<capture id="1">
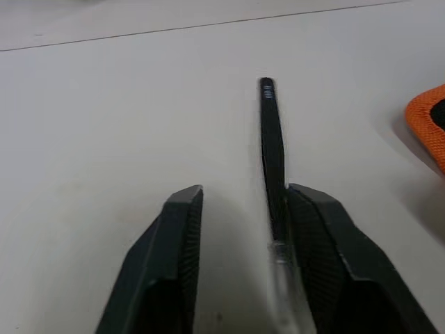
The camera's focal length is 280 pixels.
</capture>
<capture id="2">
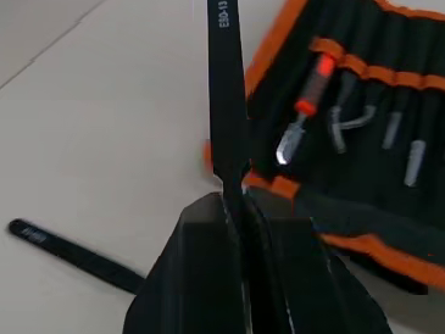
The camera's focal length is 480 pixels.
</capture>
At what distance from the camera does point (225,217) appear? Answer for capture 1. Close to 9.8 centimeters.
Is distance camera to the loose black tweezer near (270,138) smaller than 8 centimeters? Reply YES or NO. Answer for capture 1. NO.
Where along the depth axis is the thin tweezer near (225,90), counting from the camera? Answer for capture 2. Looks like 11.7 centimeters.
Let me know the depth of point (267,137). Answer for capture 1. Roughly 11.7 centimeters from the viewpoint.
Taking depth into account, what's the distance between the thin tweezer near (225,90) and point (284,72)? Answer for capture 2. Just about 14.6 centimeters.
